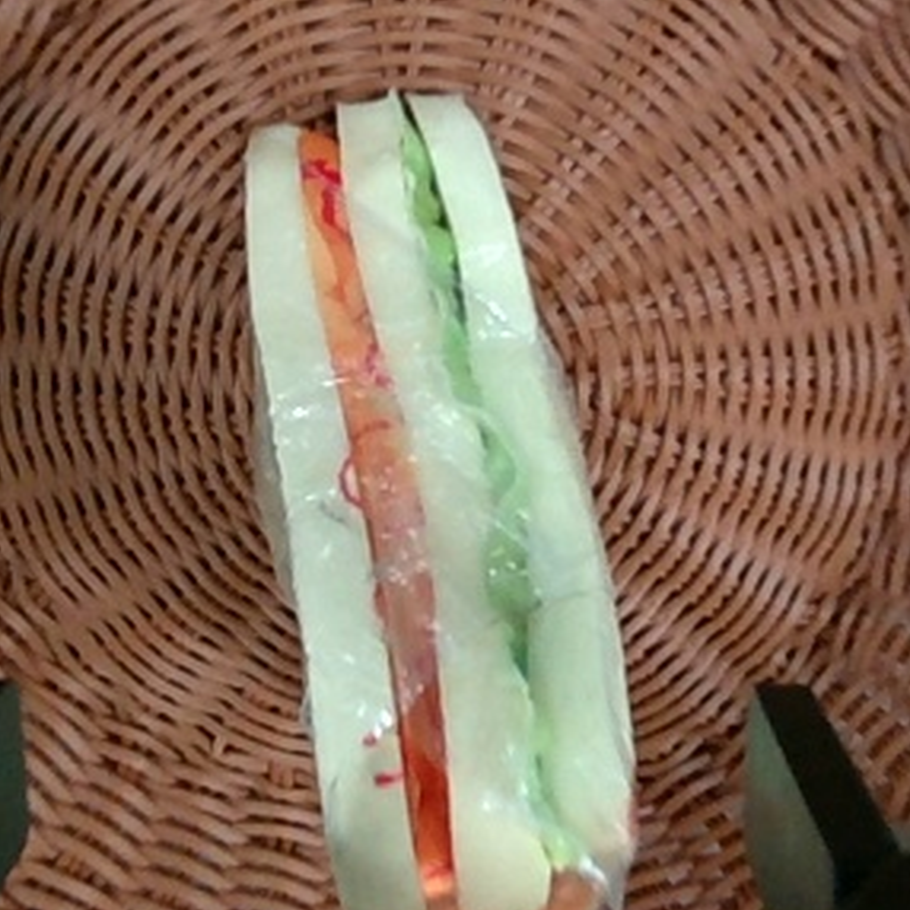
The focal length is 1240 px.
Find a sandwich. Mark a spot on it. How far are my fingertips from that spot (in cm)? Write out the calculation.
Where the fingertips would meet: at (394, 704), depth: about 16.3 cm
Sandwich: at (431, 517), depth: about 19.7 cm
Ahead = object depth - fingertip depth = 19.7 - 16.3 = 3.4 cm
Right of the fingertips: about 0.3 cm
Down from the fingertips: about -1.9 cm
Straight-line distance = sqrt(ahead^2 + right^2 + down^2) = sqrt(3.4^2 + 0.3^2 + (-1.9)^2) = 3.9 cm
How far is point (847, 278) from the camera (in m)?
0.265
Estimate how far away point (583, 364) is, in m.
0.266
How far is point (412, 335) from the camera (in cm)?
21.5
